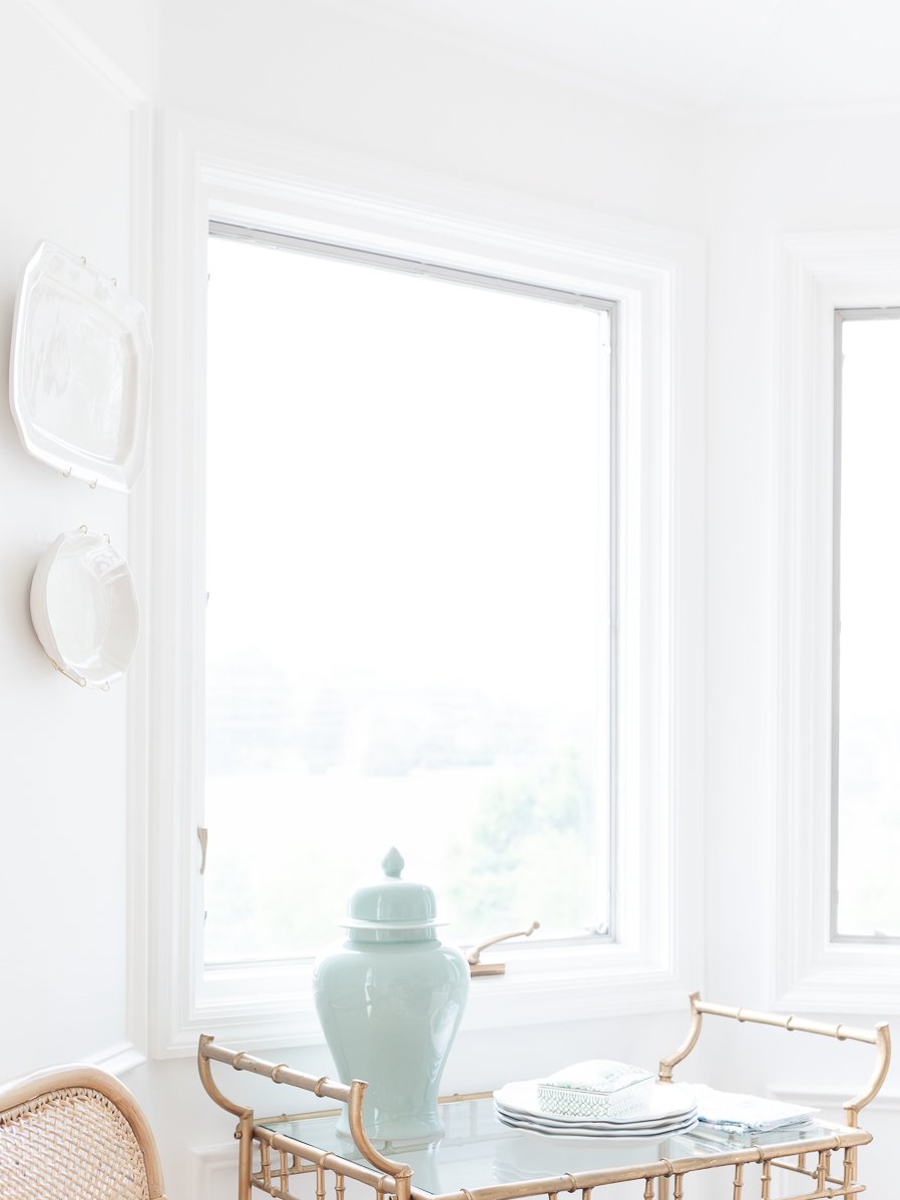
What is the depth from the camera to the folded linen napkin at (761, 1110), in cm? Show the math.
Edge pixels: (694, 1096), (812, 1121)
Real size across the line of sight ≈ 17.8 cm
Size in the image = √((812 − 694)² + (1121 − 1096)²) = 121 px
Focal length ≈ 1520 px
Depth = focal length × real size / size in the image = 1520 × 17.8 / 121 = 223.6 cm
